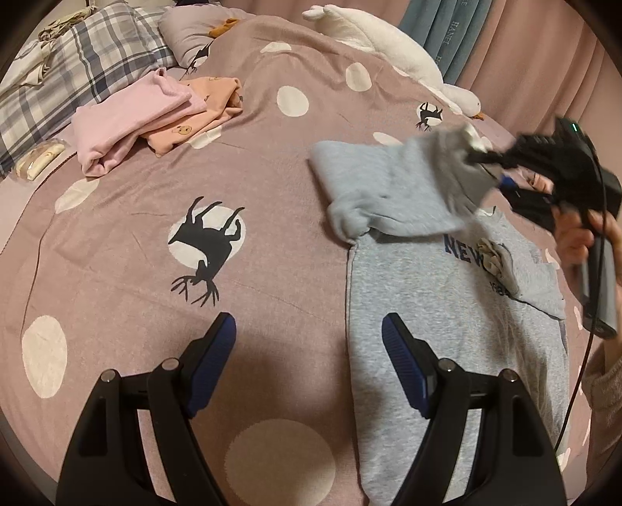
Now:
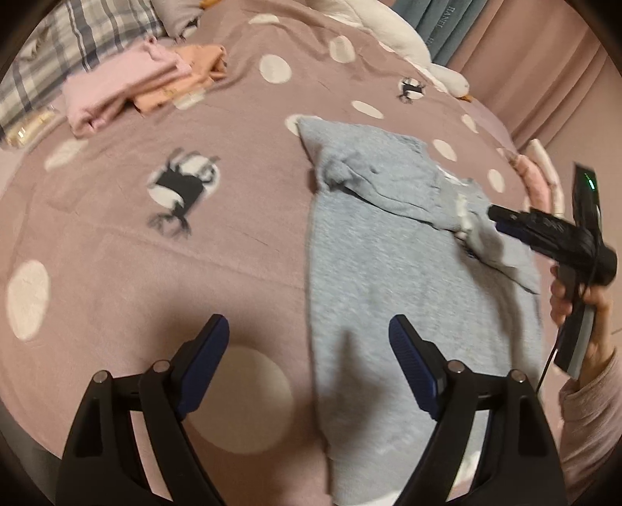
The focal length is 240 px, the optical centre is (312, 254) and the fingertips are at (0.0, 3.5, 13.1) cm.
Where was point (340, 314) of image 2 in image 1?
[382, 380]
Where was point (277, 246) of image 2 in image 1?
[313, 311]
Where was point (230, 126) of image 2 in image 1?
[251, 169]
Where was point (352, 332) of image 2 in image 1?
[391, 396]
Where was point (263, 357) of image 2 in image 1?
[305, 427]
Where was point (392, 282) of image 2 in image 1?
[429, 338]
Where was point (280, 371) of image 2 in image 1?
[322, 440]
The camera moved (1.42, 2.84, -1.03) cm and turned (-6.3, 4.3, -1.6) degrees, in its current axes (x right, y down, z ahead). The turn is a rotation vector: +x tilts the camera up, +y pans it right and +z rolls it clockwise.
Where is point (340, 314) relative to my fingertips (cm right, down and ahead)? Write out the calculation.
Match in image 1: (382, 380)
Lens distortion: too large to triangulate
Depth by eye ≈ 16.5 cm
Right of the camera = (x - centre x) × depth / focal length = (340 - 312) × 16.5 / 240 = 1.9 cm
Down from the camera = (y - centre y) × depth / focal length = (314 - 254) × 16.5 / 240 = 4.1 cm
Offset = (right, down, depth) - fingertips = (1.9, 4.1, 16.5) - (0.0, 3.5, 13.1) = (1.9, 0.6, 3.4) cm
Would the fingertips close on that exact spot? no
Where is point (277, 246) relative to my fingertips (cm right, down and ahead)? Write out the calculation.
Match in image 1: (313, 311)
Lens distortion: small
Without the rotation = (313, 311) rotated by (6.3, -4.3, 1.6) degrees = (294, 284)
Shift in y = 284 - 246 = 38 px
Pixels from centre = 284 - 254 = 30 px
Depth = (focal length × move down - pixels from centre × move ahead) / shift = (240 × 2.84 - 30 × (-1.03)) / 38 = (681.6 - (-30.9)) / 38 = 712.5 / 38 = 18.8 cm
Right of the camera = (x - centre x) × depth / focal length = (277 - 312) × 18.8 / 240 = -2.7 cm
Down from the camera = (y - centre y) × depth / focal length = (246 - 254) × 18.8 / 240 = -0.6 cm
Offset = (right, down, depth) - fingertips = (-2.7, -0.6, 18.8) - (0.0, 3.5, 13.1) = (-2.7, -4.1, 5.7) cm
Would the fingertips close on that exact spot? no
